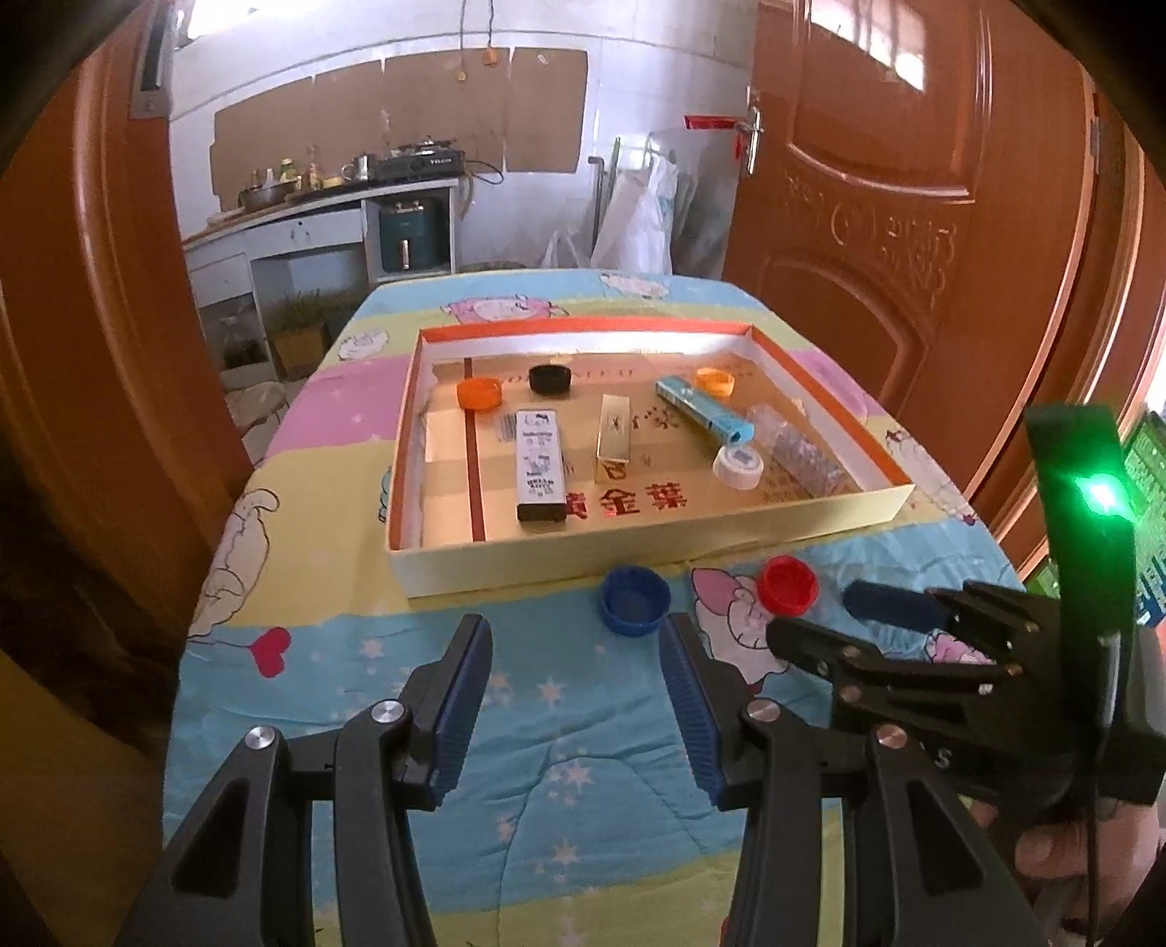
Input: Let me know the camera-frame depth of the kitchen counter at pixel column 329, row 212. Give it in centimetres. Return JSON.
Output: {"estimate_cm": 114.1}
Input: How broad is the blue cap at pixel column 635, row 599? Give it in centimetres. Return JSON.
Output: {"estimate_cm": 3.1}
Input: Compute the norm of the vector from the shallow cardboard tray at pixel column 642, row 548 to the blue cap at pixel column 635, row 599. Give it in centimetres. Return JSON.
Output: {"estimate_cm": 2.3}
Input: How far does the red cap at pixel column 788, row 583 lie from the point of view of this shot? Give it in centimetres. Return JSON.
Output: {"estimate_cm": 20.0}
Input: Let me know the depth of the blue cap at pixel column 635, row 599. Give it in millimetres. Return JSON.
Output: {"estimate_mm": 191}
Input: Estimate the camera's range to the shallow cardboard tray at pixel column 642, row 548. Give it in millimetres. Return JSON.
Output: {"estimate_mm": 197}
